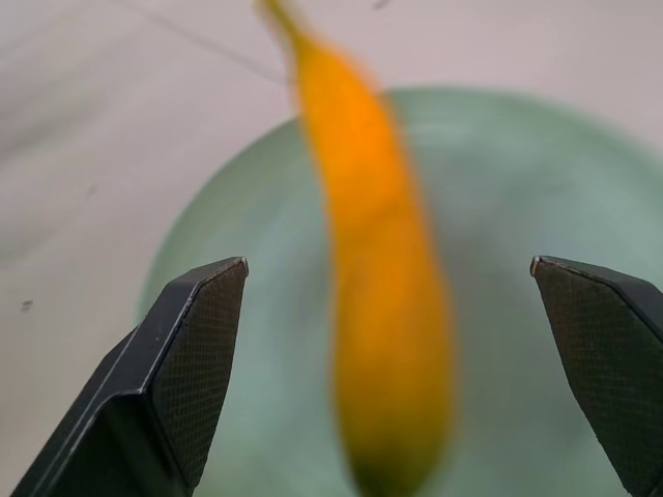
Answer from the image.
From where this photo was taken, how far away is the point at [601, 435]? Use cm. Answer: Estimated at 7.5 centimetres.
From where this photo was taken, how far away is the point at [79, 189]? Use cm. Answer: Estimated at 21.9 centimetres.
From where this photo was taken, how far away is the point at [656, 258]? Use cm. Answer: Estimated at 13.4 centimetres.
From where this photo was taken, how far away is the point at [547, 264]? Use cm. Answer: Estimated at 9.5 centimetres.
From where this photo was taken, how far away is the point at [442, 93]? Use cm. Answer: Estimated at 18.5 centimetres.
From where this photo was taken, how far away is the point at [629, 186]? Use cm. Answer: Estimated at 15.0 centimetres.
